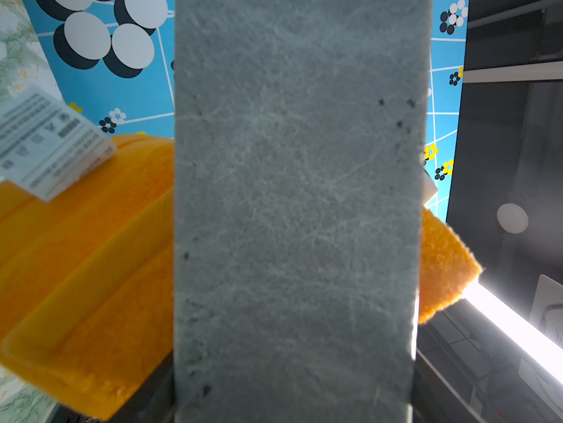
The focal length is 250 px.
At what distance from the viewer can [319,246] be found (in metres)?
0.064

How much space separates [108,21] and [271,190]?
66.5cm

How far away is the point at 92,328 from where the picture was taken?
8.0 cm

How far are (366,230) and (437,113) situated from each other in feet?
2.757

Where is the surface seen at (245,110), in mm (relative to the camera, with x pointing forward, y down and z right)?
(60, -23, -9)

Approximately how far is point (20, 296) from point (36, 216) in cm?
2.6

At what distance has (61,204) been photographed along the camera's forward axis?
0.093 metres

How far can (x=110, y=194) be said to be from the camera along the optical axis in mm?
94

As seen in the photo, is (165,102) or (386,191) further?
(165,102)

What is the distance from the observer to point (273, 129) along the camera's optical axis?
6.0 cm

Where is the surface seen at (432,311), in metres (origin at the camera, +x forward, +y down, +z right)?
(0.102, 0.038, 0.061)

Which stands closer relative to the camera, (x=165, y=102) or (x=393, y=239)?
(x=393, y=239)

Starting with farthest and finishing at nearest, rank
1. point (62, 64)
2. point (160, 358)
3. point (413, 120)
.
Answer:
point (62, 64)
point (160, 358)
point (413, 120)

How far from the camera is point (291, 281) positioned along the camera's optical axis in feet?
0.217

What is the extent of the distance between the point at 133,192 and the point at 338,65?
0.266 ft

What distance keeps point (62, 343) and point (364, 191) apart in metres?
0.095

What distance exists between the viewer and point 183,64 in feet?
0.196

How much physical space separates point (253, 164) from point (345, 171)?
2.3 centimetres

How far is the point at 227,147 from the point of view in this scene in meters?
0.061

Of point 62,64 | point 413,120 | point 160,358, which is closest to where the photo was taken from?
point 413,120

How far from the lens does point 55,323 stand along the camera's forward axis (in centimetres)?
7.6

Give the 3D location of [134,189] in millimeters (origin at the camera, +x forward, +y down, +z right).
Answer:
(95, -8, -54)

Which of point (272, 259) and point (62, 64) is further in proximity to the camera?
point (62, 64)
